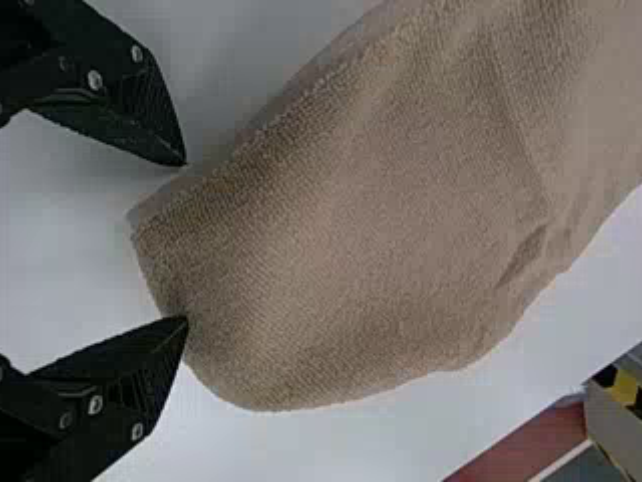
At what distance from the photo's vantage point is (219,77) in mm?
201

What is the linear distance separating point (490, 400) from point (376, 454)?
0.113 m

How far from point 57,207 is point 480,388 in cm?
33.6

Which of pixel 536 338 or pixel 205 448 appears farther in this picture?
pixel 536 338

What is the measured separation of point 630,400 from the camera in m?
1.799

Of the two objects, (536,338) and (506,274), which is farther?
(536,338)

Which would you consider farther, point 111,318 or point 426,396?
point 426,396

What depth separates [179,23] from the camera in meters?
0.186

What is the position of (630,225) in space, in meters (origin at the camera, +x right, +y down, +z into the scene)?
(0.255, -0.012, 0.342)

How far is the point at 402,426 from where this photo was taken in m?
0.353

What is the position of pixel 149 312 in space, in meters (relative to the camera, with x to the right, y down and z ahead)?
(-0.094, 0.039, 0.246)

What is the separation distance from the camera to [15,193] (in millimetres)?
202

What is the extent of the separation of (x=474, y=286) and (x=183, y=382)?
7.14 inches

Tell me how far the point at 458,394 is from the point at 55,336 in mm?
295

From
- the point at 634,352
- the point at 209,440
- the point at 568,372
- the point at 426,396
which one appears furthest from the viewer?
the point at 634,352

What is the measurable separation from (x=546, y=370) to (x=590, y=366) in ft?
0.199

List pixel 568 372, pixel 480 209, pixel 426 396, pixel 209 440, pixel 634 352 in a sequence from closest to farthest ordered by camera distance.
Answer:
pixel 480 209 → pixel 209 440 → pixel 426 396 → pixel 568 372 → pixel 634 352

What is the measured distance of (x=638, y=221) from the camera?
0.343 m

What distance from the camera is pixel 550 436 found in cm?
227.9

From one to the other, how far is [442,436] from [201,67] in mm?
349

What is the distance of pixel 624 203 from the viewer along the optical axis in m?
0.328

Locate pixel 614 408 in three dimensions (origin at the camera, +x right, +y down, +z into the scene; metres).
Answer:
(1.349, 0.770, 1.911)

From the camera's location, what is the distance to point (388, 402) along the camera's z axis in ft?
1.098
